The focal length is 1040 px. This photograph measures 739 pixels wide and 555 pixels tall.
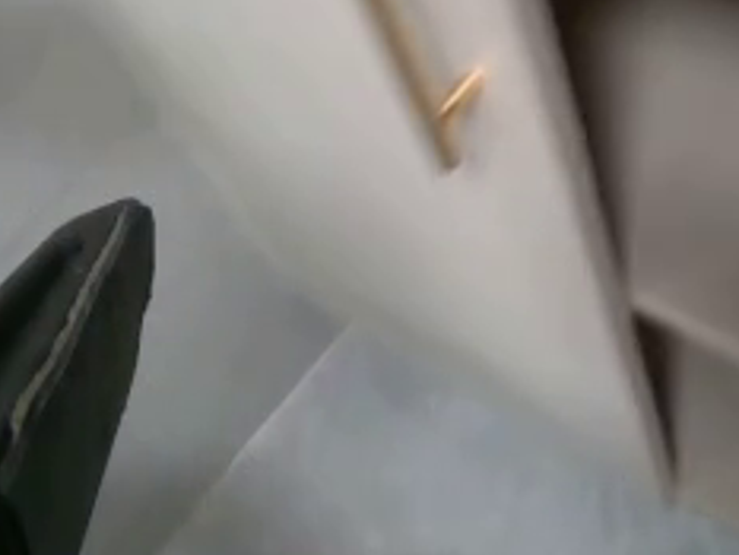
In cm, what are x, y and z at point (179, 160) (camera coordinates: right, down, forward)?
(-15.3, -9.7, 88.2)

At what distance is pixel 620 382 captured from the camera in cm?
63.4

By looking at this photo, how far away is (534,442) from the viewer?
1004mm

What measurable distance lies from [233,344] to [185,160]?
8.78 inches

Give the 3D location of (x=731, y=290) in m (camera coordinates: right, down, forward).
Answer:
(0.200, 0.007, 0.561)

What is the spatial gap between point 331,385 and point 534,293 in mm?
550

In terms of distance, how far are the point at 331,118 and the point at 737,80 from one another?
0.259 m

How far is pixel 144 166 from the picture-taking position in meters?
0.864

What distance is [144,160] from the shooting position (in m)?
0.861

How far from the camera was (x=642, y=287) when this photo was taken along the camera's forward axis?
580 mm

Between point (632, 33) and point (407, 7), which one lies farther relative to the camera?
point (632, 33)

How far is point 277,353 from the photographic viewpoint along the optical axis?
109.2 cm

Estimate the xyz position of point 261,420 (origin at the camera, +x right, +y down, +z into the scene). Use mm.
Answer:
(-109, 150, 1123)

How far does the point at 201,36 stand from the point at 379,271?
0.818 ft

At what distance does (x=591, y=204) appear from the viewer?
48.2 centimetres

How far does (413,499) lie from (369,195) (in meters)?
0.464

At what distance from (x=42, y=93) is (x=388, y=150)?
0.326m

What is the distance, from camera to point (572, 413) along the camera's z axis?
0.761 metres

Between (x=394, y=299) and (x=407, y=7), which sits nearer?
(x=407, y=7)

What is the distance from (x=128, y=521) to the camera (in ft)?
3.437
